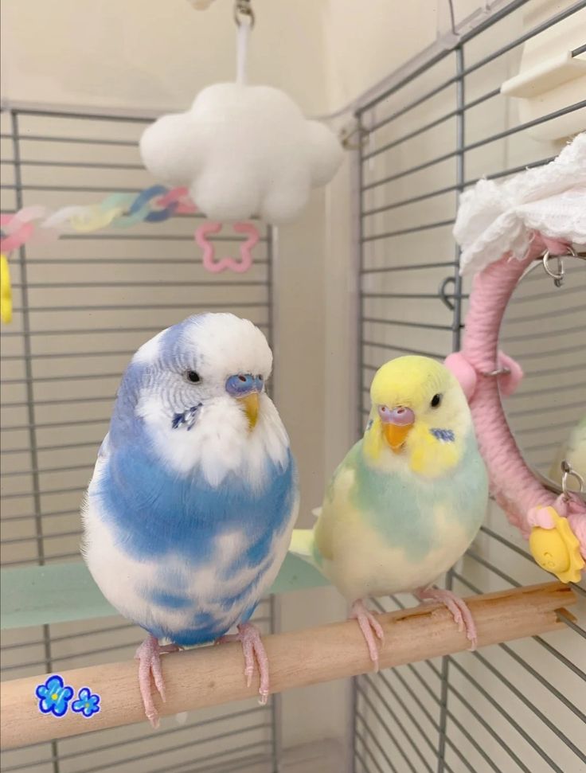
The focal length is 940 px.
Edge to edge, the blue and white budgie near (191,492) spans 0.061 metres.
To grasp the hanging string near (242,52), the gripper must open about 0.004 metres.
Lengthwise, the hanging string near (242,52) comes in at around 0.028 metres.
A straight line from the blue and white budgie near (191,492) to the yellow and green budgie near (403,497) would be 0.079 metres long.
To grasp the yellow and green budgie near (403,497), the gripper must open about 0.052 metres.
